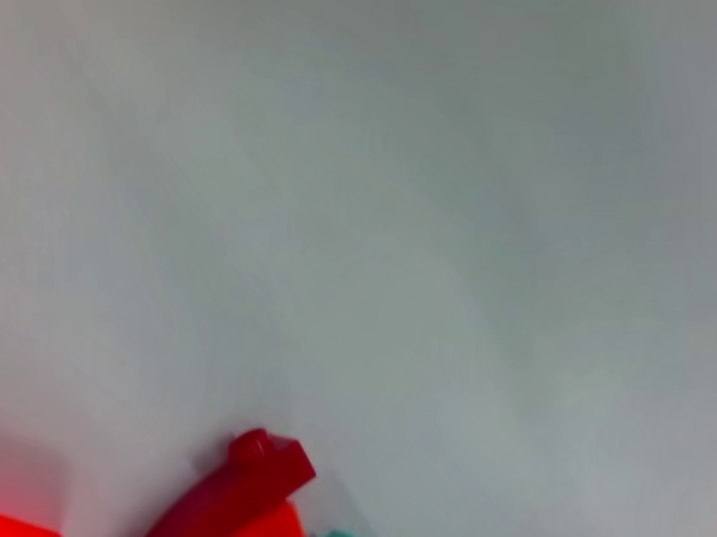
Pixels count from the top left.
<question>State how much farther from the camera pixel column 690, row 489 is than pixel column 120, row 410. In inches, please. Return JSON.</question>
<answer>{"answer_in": 3.1}</answer>
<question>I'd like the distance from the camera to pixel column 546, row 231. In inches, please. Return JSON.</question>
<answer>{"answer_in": 9.6}</answer>
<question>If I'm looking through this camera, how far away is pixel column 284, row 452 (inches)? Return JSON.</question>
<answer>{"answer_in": 7.5}</answer>
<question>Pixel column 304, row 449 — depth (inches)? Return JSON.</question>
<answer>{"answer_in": 7.6}</answer>
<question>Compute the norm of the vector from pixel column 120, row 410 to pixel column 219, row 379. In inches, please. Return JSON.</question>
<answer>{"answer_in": 0.9}</answer>
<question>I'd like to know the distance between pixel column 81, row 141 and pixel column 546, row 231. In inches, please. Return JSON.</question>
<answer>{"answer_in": 4.7}</answer>
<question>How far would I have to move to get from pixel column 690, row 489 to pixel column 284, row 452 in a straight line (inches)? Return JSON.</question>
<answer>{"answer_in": 5.3}</answer>
